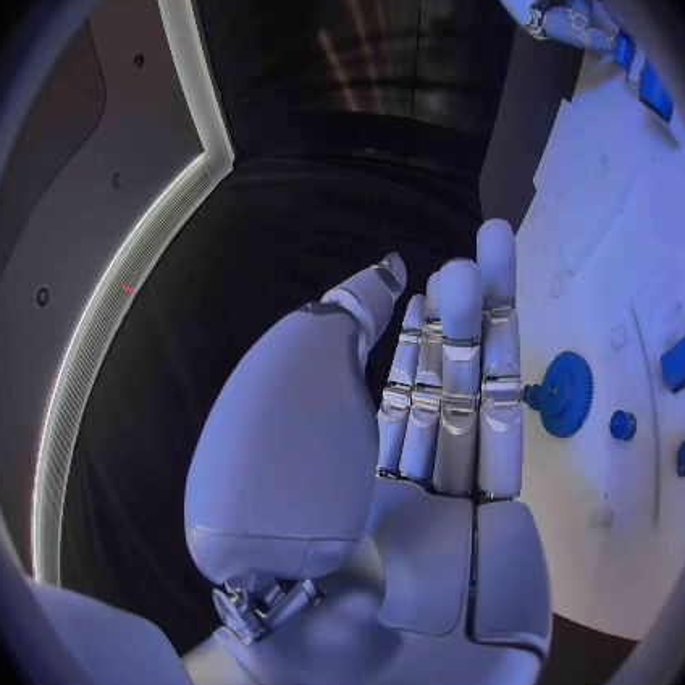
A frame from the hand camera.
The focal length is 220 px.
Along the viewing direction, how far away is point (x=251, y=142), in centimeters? 116.6 cm.
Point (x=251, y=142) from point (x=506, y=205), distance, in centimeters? 151.4 cm.
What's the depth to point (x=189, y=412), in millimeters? 670 mm.
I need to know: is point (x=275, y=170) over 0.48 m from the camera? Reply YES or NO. YES.
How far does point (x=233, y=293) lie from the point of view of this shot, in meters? 0.838 m.
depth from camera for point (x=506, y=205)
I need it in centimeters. 30.5 cm.
